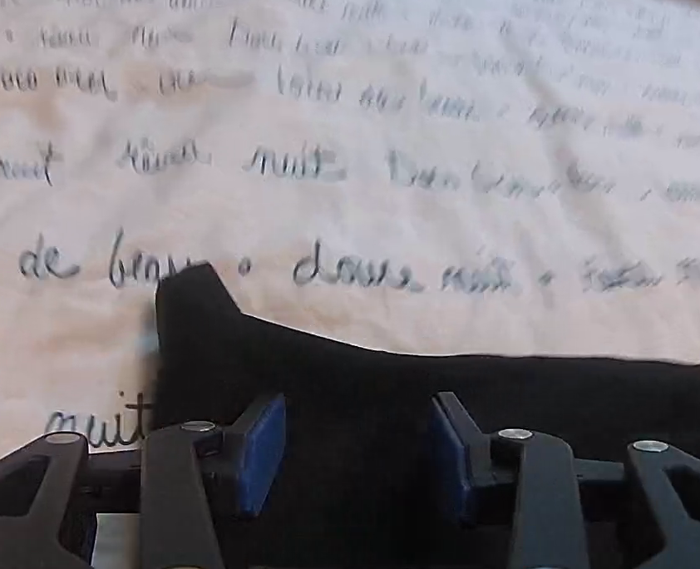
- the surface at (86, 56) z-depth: 12.1 in
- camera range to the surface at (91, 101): 11.0 in
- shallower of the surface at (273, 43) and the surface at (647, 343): the surface at (647, 343)
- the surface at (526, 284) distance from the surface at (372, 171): 3.4 in
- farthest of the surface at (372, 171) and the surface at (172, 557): the surface at (372, 171)
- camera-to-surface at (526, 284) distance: 9.7 in
